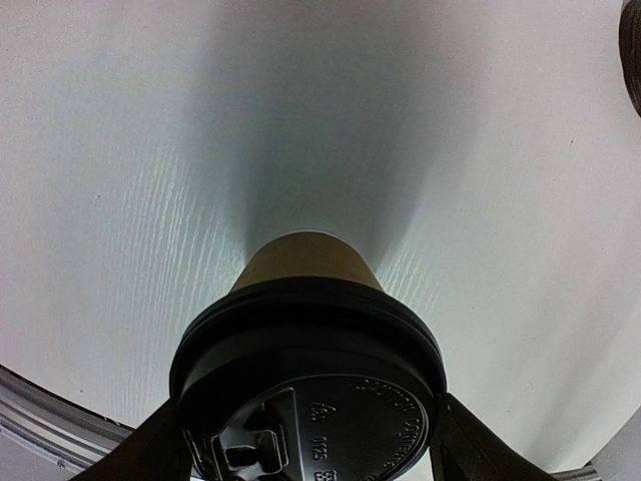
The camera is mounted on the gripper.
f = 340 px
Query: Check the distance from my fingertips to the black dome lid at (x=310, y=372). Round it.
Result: About 1 inch.
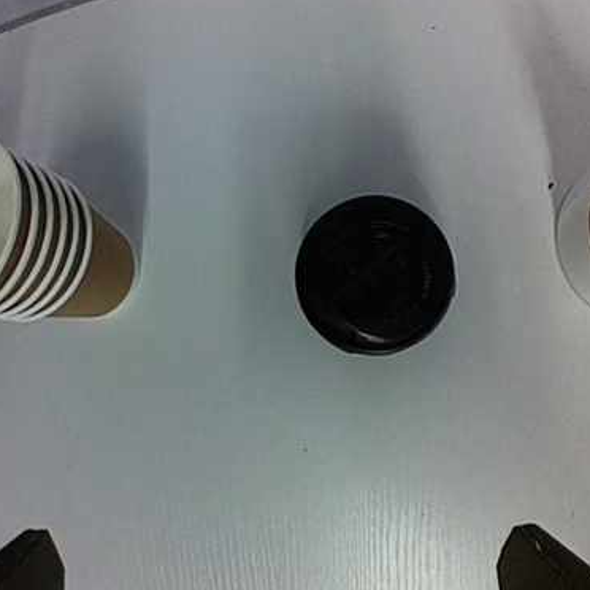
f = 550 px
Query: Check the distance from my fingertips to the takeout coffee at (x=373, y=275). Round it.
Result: About 8 inches.
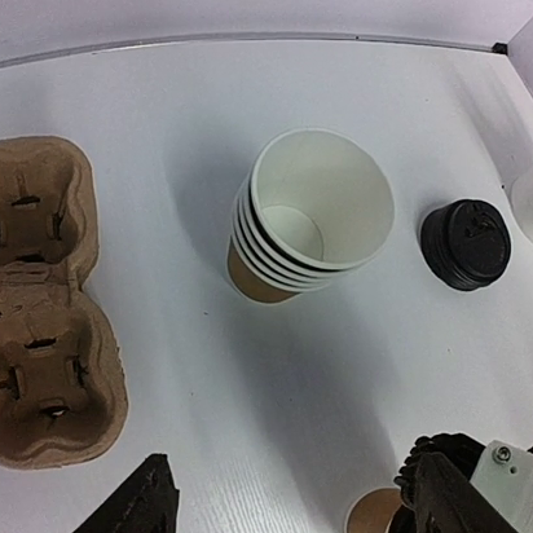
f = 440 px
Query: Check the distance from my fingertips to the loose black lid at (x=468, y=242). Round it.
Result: About 14 inches.
